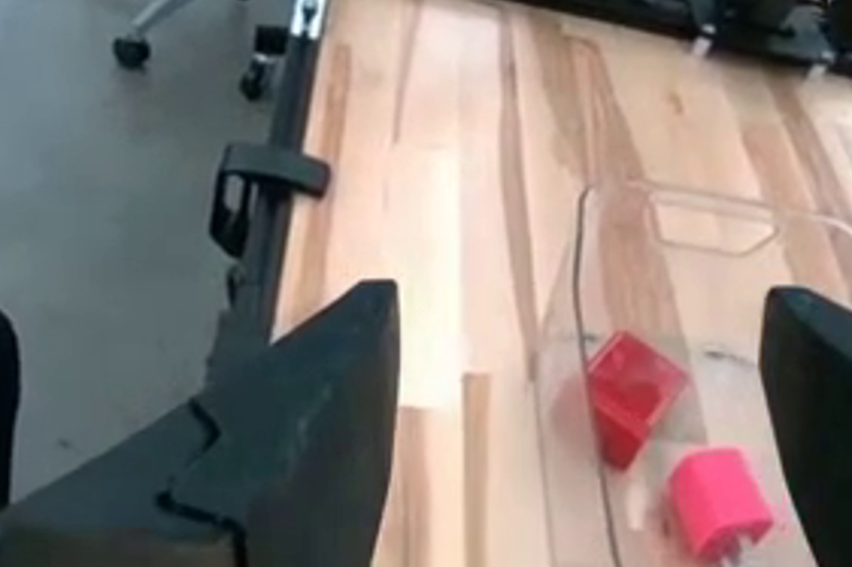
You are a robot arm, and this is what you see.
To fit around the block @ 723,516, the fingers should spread 4.1 centimeters.
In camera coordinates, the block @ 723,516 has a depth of 44.5 centimeters.
